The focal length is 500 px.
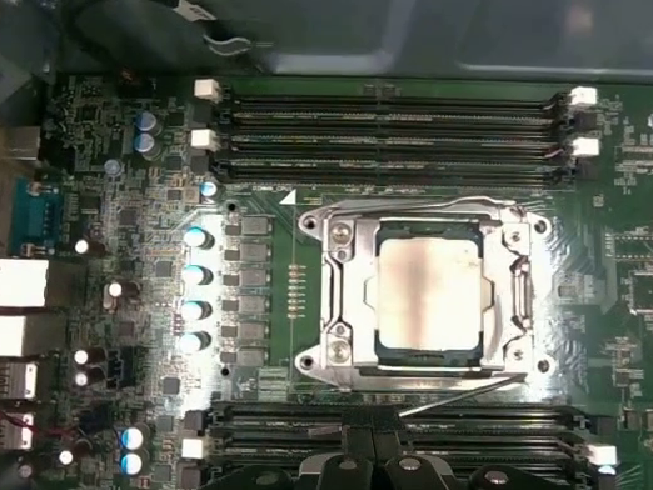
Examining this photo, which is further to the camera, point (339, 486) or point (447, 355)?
point (447, 355)

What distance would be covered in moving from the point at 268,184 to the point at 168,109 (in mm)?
55

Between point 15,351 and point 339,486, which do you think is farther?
point 15,351

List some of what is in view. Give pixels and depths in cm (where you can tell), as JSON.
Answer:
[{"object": "thin wire lever", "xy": [467, 395]}, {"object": "cpu", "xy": [432, 293], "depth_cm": 19.5}]

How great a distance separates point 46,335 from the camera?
19.0 cm

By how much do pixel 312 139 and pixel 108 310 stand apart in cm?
11.0

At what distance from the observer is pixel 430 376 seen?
0.646ft

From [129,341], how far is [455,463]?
139 mm

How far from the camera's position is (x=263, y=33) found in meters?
0.190

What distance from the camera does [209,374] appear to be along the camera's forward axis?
202mm

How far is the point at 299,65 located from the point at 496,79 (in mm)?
85

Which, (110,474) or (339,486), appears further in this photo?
(110,474)

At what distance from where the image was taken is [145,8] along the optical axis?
0.169 m

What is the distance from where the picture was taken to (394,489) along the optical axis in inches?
4.11

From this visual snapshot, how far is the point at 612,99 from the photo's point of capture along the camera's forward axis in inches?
8.26

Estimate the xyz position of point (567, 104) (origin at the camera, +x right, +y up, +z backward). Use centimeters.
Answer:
(9.7, 5.7, -19.5)

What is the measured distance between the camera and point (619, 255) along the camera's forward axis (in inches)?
7.99

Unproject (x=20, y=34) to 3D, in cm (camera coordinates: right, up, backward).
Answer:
(-9.7, 6.7, -15.8)
